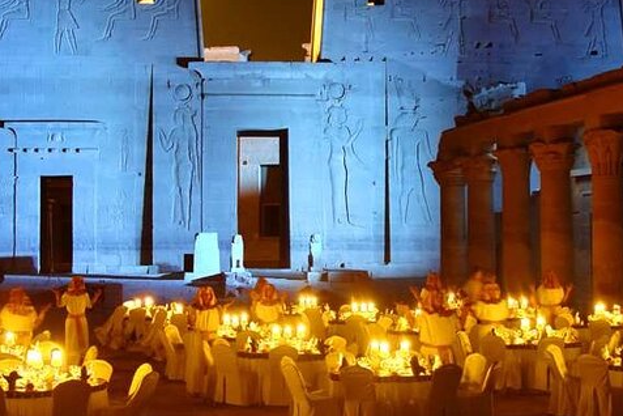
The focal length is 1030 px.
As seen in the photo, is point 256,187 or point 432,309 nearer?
point 432,309

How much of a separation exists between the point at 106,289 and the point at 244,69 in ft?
33.4

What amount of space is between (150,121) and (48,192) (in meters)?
9.23

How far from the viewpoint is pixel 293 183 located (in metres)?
31.7

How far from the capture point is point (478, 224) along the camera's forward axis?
2400 cm

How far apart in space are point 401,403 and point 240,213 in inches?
1359

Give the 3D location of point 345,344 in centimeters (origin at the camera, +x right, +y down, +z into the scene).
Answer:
(41, 167, 1268)

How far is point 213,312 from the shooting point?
561 inches

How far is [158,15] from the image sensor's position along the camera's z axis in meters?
32.0

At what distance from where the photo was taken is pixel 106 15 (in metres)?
31.8

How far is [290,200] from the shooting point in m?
31.6

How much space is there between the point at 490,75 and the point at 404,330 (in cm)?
1940

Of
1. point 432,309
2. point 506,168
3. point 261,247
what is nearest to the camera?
point 432,309

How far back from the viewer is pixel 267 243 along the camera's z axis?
43.2 m

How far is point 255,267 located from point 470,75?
413 inches

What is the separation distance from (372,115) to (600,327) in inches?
702

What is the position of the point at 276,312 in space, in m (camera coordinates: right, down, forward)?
(-0.51, 1.48, 14.79)

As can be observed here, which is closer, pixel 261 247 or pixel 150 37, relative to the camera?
pixel 150 37

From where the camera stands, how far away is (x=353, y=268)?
3108cm

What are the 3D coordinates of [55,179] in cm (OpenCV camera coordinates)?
(-854, -93, 3419)

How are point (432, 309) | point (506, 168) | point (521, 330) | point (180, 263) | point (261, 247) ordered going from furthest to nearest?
point (261, 247) > point (180, 263) > point (506, 168) > point (521, 330) > point (432, 309)

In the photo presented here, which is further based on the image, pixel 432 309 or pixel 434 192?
pixel 434 192

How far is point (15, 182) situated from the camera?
31.2 metres
